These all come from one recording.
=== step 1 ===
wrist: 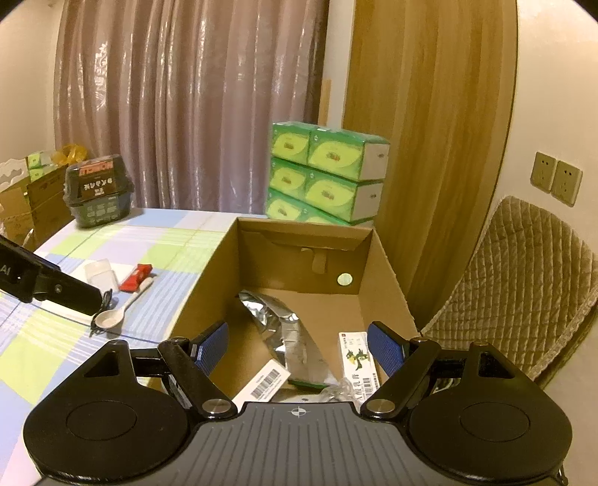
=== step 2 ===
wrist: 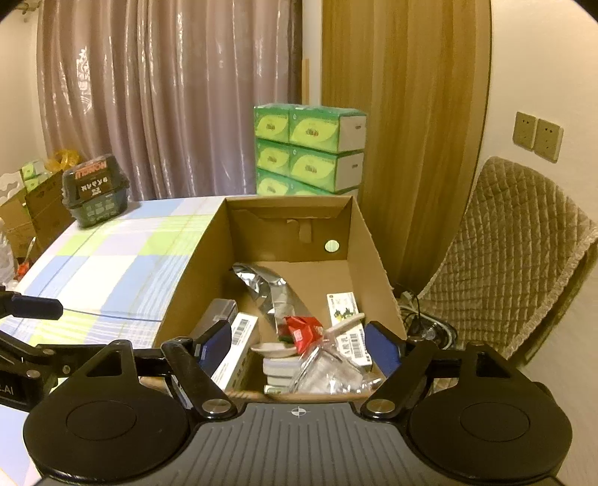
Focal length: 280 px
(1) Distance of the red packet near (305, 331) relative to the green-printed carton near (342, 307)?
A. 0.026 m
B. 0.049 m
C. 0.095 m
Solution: C.
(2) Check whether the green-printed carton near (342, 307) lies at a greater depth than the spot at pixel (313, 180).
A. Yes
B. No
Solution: B.
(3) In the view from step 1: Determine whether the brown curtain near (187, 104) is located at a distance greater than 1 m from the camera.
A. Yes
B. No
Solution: A.
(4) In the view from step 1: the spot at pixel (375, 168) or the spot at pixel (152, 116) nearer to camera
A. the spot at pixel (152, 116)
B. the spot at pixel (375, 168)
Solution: B.
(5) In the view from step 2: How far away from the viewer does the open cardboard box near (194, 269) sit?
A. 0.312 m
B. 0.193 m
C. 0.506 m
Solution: A.
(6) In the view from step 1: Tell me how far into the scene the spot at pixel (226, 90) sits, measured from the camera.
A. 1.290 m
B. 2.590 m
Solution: A.
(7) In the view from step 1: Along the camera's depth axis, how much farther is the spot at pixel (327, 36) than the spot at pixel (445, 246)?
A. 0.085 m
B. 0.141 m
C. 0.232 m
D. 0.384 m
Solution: C.
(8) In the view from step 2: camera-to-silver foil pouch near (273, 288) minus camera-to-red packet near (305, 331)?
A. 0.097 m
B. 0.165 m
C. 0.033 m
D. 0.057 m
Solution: D.
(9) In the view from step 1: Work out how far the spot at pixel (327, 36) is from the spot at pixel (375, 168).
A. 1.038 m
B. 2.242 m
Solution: A.
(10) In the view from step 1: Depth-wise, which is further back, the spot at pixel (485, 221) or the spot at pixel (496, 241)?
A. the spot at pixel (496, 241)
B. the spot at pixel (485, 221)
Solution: B.
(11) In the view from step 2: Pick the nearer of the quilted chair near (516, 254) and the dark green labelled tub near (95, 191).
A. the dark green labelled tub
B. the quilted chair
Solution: B.
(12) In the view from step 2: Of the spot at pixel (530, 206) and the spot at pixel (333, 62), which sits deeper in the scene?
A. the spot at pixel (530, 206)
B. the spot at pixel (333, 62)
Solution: B.
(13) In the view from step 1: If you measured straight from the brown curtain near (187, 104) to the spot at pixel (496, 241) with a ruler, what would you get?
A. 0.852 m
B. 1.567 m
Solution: B.
